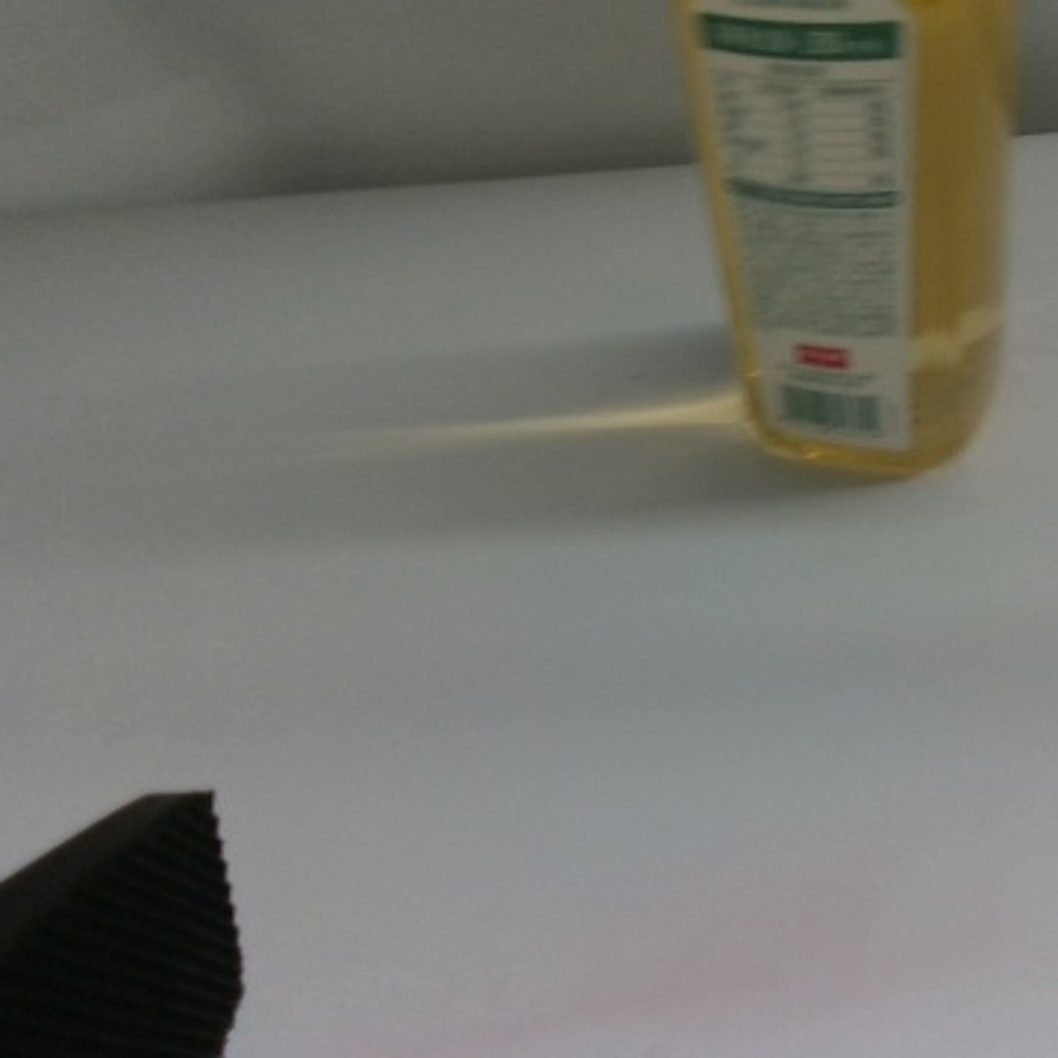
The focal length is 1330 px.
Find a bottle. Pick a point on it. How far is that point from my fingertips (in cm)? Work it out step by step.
Where the fingertips would meet: at (794, 896), depth ~ 11.9 cm
Bottle: at (853, 89), depth ~ 24.7 cm
Ahead = object depth - fingertip depth = 24.7 - 11.9 = 12.8 cm
Right of the fingertips ~ 1.9 cm
Down from the fingertips ~ -11.5 cm
Distance = sqrt(ahead**2 + right**2 + down**2) = sqrt(12.8**2 + 1.9**2 + (-11.5)**2) = 17.3 cm
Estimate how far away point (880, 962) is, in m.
0.243
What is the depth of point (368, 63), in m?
0.428
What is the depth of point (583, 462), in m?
0.345
